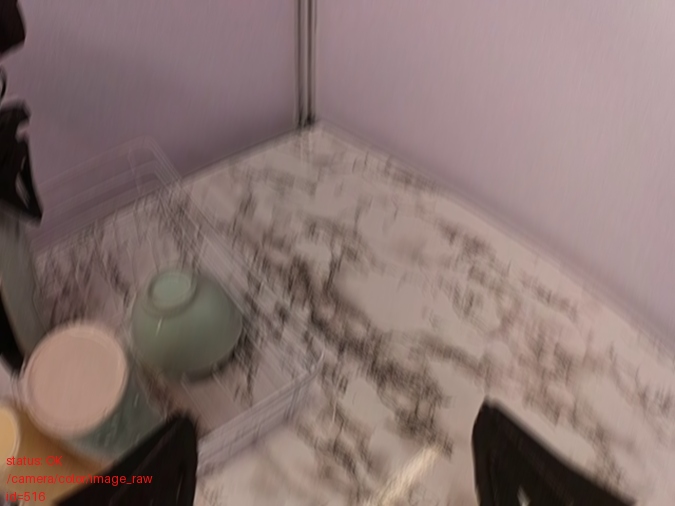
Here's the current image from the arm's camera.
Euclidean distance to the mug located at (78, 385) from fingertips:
0.158 m
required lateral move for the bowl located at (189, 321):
Left
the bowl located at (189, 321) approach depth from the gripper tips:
0.180 m
